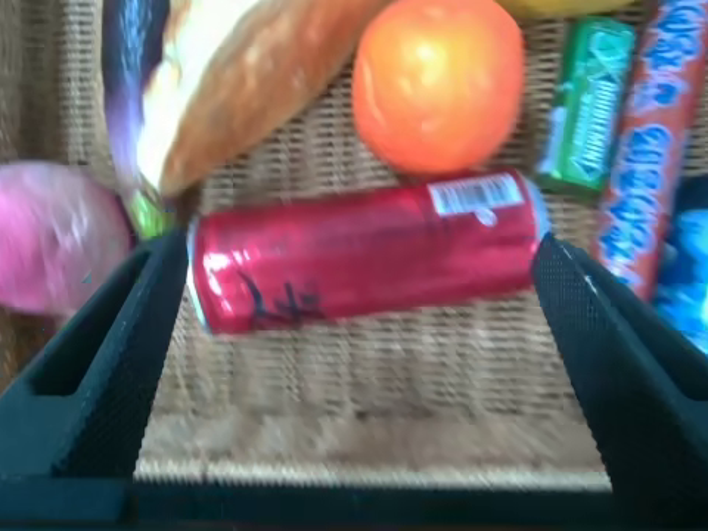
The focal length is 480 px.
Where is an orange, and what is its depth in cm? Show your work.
Position in the image: (440, 52)
Edges: (353, 87), (522, 87)
Apparent span = 522 - 353 = 169 px
Real span ≈ 7.1 cm
Distance = focal length · real span / apparent span = 480 · 7.1 / 169 = 20.2 cm
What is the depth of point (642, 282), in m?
0.215
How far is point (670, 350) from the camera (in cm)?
8.6
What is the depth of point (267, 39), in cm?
20.5
